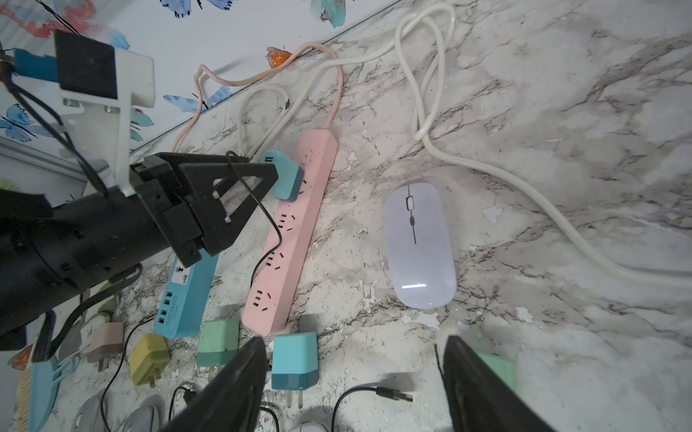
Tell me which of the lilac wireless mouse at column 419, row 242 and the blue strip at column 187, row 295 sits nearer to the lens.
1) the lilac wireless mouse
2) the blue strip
1) the lilac wireless mouse

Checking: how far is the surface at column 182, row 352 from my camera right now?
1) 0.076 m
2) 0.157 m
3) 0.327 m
3) 0.327 m

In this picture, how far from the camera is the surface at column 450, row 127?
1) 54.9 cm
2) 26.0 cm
2) 26.0 cm

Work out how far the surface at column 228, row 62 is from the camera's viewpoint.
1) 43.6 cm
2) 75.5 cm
1) 43.6 cm

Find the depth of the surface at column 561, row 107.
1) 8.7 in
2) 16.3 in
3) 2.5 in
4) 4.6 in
1) 8.7 in

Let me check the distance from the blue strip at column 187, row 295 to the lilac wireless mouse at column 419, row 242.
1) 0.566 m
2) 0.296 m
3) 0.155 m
2) 0.296 m

